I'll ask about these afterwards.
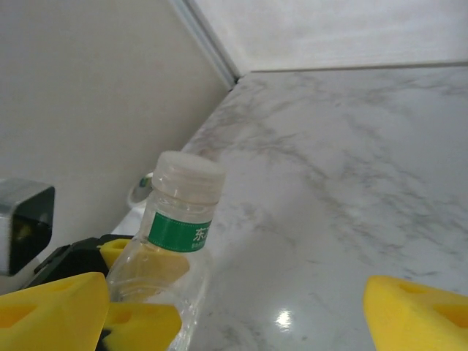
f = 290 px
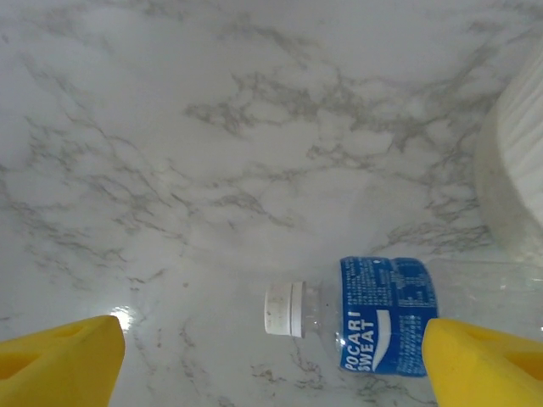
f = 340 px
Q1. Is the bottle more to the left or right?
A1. right

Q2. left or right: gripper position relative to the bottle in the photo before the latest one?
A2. right

